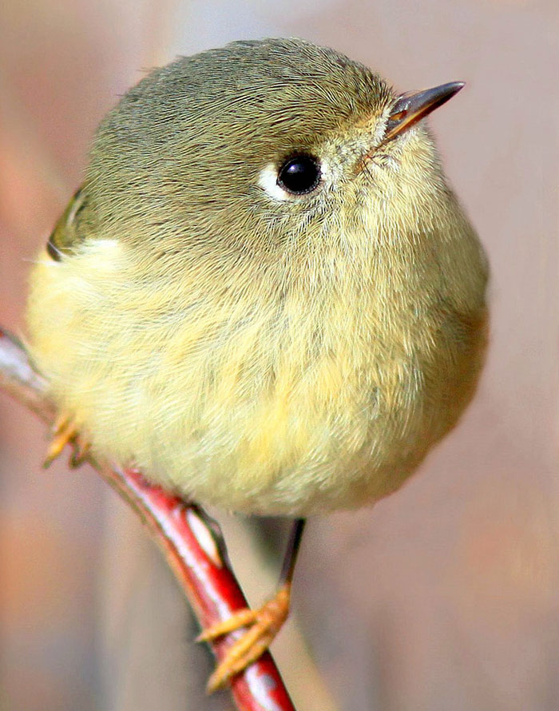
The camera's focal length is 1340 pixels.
How about the bird @ (261, 291), does it exceed 10 centimetres across?
No

